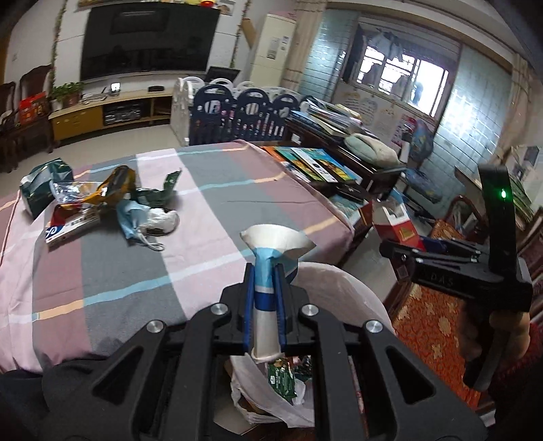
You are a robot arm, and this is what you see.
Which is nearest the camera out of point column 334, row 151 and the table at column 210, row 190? table at column 210, row 190
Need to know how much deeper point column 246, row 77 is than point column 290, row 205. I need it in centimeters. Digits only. 192.5
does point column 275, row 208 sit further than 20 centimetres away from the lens Yes
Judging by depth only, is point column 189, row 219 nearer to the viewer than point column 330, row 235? Yes
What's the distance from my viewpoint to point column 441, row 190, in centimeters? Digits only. 138.7
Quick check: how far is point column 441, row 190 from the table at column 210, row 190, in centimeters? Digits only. 200.2
